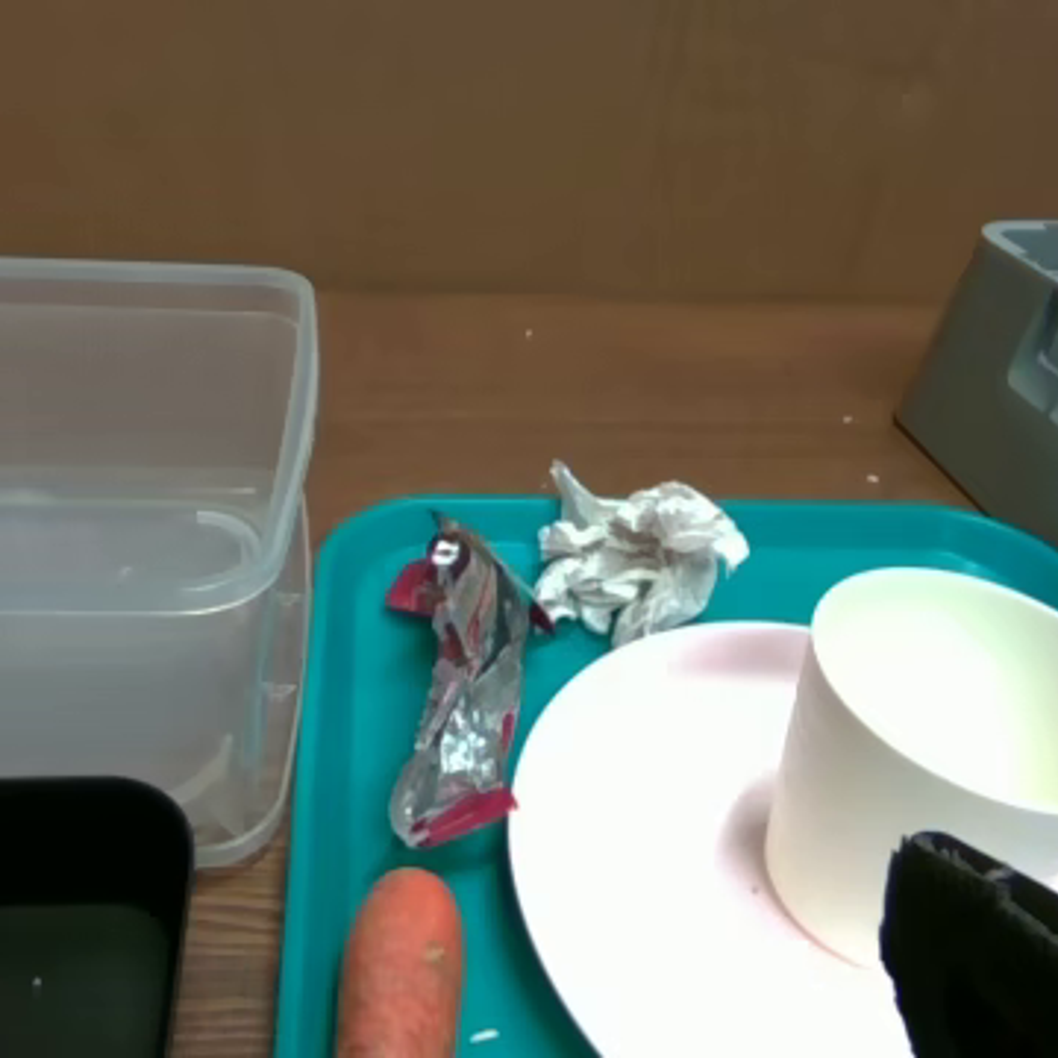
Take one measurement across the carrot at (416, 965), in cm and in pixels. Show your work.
Physical size ≈ 2.7 cm
Edge pixels: (345, 960), (459, 968)
Apparent size = √((459 − 345)² + (968 − 960)²) = 114 px
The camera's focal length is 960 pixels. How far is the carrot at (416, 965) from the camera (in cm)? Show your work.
Depth = focal length × physical size / apparent size = 960 × 2.7 / 114 = 22.7 cm
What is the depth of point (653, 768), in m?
0.30
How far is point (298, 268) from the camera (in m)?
0.60
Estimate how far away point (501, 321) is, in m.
0.58
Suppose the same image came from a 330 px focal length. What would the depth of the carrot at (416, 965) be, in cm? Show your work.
Depth = focal length × physical size / apparent size = 330 × 2.7 / 114 = 7.8 cm
